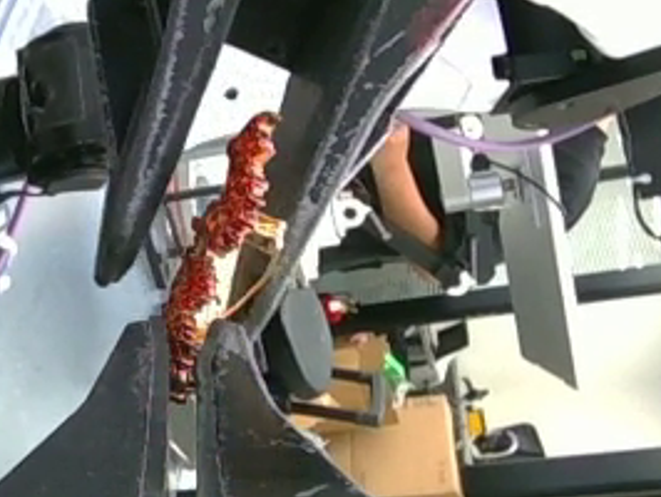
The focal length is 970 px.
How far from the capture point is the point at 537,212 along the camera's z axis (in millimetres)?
1135

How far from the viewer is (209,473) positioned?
0.291 ft

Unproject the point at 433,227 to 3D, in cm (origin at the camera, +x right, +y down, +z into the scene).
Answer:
(17.0, -3.7, 170.8)

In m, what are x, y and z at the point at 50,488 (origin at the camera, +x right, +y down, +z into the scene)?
(-0.024, 0.021, 0.081)

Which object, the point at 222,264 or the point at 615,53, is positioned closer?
the point at 222,264

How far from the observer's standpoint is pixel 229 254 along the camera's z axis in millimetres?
146

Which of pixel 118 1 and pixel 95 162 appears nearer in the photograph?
pixel 118 1

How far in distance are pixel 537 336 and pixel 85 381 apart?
0.633 meters

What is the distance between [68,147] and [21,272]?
19.4cm

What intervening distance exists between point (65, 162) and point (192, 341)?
406 mm

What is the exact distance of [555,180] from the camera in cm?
112.1

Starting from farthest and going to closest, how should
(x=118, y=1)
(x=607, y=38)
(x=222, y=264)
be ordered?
(x=607, y=38) → (x=118, y=1) → (x=222, y=264)

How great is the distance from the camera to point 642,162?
3.456 feet

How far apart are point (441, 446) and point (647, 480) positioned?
77.7 centimetres

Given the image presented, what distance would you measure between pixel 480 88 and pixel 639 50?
0.079m

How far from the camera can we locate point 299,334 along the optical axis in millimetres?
2009

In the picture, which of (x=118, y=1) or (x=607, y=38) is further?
(x=607, y=38)

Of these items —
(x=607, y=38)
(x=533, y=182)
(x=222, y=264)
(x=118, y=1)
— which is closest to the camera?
(x=222, y=264)

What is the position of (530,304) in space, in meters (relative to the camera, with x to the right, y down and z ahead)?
(0.234, 0.066, 1.213)

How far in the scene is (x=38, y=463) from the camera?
87 millimetres

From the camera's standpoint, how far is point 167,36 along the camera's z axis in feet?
0.483

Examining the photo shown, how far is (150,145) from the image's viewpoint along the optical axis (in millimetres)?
145

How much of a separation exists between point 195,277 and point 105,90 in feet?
0.179
